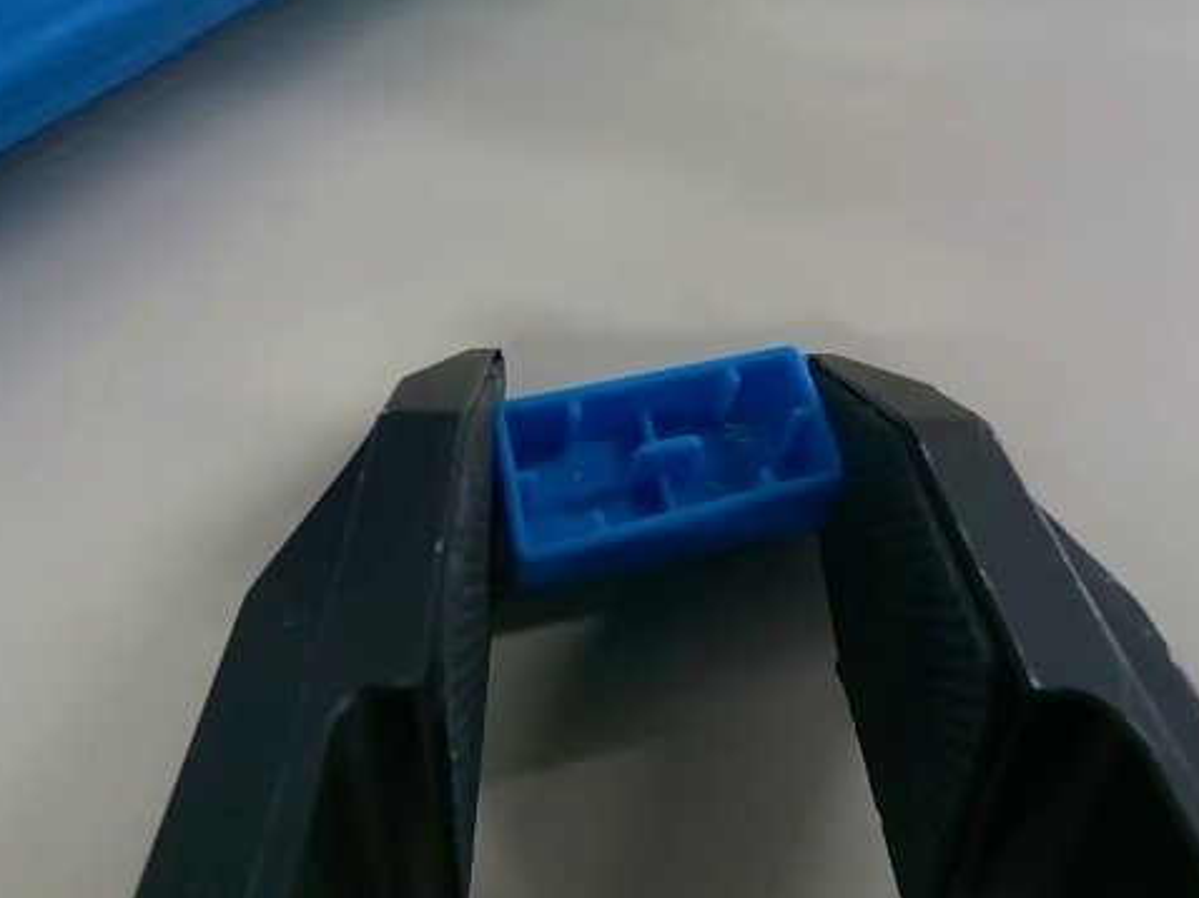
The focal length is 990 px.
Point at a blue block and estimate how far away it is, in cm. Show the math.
Location: (688, 435)
Edges: (506, 498), (831, 434)
Span in pixels = √((831 - 506)² + (498 - 434)²) = 331 px
Physical span ≈ 3.1 cm
Depth = focal length × physical span / span in pixels = 990 × 3.1 / 331 = 9.3 cm
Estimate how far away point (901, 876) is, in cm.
7.7
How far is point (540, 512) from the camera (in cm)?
9.3
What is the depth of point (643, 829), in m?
0.087
